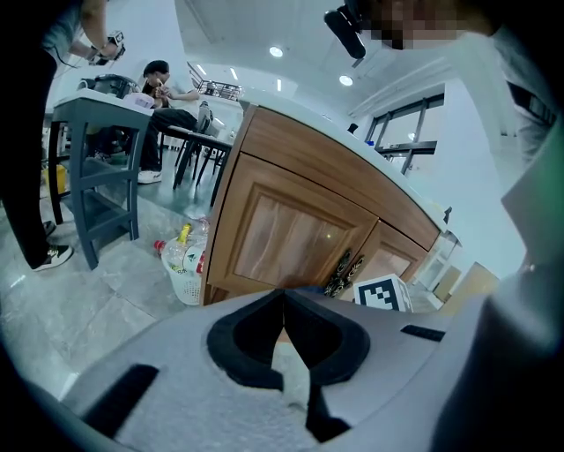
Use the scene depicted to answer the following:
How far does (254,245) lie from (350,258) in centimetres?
19.8

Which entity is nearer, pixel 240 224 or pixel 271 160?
pixel 271 160

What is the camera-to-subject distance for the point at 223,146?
69.2 centimetres

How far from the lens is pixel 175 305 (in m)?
0.471

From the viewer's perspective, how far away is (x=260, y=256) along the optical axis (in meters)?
0.252

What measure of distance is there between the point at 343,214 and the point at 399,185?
0.134 metres

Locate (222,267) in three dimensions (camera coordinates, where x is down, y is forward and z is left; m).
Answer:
(0.089, 0.252, 0.124)

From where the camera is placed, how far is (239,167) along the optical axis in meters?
0.187

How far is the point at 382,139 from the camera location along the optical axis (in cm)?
352.8

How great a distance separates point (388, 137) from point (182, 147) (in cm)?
552.0

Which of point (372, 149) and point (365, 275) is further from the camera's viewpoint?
point (365, 275)

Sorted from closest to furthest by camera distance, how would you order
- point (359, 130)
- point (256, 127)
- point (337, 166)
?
point (256, 127) → point (337, 166) → point (359, 130)

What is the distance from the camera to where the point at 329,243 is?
0.247 metres

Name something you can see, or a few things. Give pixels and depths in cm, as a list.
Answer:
- small white basket [182,281]: 40.8 cm

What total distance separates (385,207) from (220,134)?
105.1 centimetres

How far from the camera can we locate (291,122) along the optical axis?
0.165 metres

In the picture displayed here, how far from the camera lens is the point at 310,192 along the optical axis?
20.7cm

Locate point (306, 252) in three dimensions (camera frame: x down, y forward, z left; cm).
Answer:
(5.5, 25.3, -4.5)
